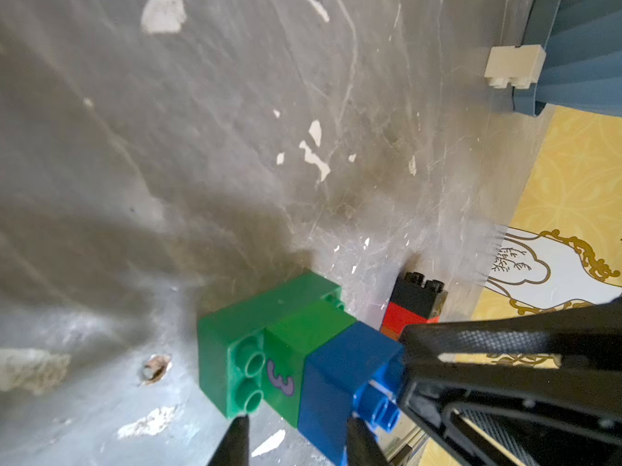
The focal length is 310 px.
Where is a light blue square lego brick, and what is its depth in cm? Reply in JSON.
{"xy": [360, 358], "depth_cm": 11.1}
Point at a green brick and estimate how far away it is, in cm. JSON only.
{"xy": [300, 333], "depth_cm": 11.7}
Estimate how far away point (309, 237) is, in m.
0.146
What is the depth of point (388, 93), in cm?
15.7
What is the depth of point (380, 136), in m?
0.164
